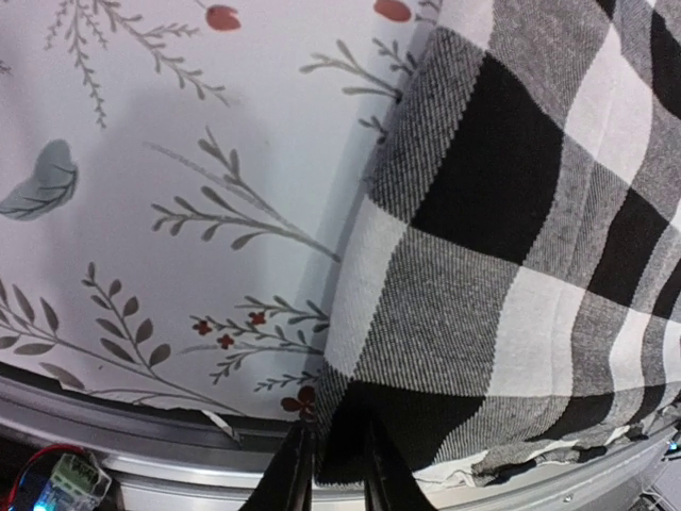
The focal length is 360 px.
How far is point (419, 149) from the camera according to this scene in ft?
0.24

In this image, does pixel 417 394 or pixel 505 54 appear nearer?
pixel 505 54

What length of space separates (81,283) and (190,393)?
0.04m

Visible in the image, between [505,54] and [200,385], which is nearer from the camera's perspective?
[505,54]

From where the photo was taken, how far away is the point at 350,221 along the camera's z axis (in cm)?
8.2

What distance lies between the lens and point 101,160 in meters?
0.06

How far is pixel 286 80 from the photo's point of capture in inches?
2.69

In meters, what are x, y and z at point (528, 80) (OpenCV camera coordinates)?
(0.046, -0.041, 0.072)

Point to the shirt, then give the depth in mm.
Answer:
(511, 213), 84 mm

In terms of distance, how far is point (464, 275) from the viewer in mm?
87

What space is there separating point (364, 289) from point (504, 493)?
7.20 inches

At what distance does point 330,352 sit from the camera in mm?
85

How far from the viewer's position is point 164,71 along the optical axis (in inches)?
2.41

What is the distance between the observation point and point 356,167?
0.257 ft

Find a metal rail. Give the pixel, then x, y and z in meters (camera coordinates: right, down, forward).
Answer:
(128, 447), at (-0.067, 0.063, 0.091)

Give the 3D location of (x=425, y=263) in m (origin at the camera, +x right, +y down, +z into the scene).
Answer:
(0.020, 0.003, 0.082)

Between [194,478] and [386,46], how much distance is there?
13.8 centimetres

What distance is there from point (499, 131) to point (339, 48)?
0.131ft

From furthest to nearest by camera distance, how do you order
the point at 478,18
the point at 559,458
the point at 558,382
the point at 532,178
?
the point at 559,458, the point at 558,382, the point at 532,178, the point at 478,18
